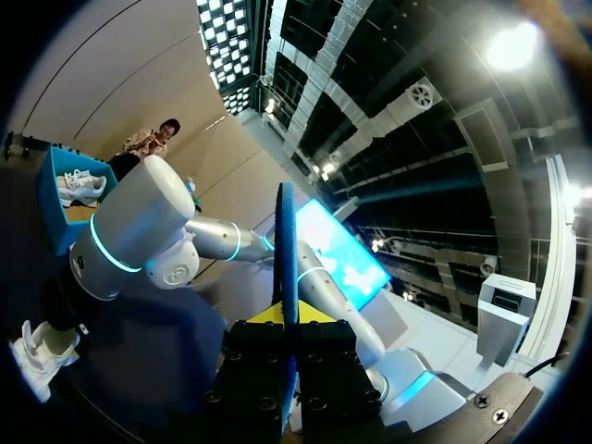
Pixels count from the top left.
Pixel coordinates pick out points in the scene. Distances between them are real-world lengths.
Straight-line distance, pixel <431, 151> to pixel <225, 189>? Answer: 11.2 feet
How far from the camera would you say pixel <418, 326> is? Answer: 6.4 feet
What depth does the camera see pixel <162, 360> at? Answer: 1.3 feet
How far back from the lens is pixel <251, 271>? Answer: 7.0 feet
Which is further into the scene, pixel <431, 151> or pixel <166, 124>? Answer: Pixel <431, 151>
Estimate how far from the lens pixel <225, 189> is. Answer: 7.3 feet
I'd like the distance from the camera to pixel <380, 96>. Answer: 8.5 feet
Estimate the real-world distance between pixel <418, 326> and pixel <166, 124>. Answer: 12.5 feet
